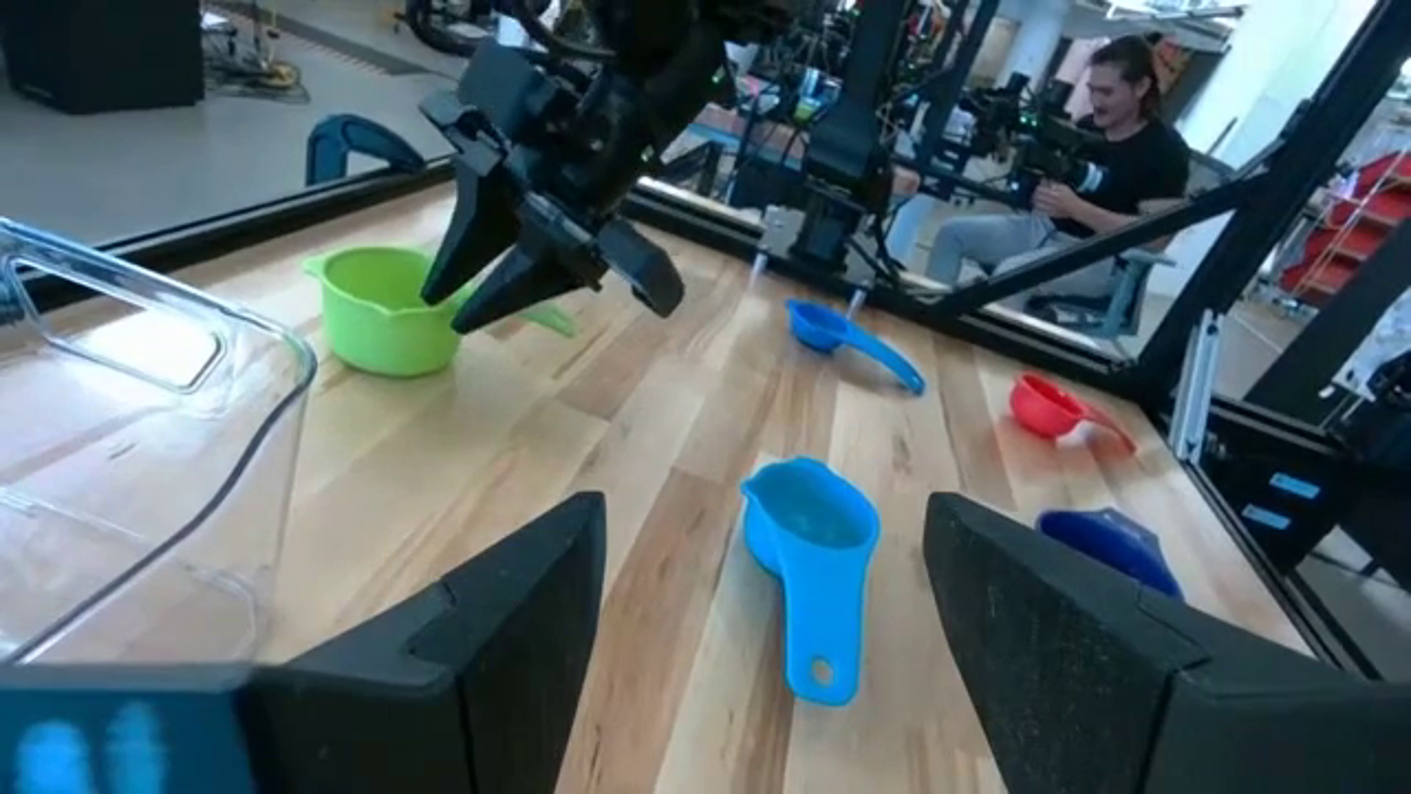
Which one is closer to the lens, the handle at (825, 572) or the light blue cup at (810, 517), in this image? Closer: the handle
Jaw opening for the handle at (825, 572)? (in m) I'd put it at 0.033m.
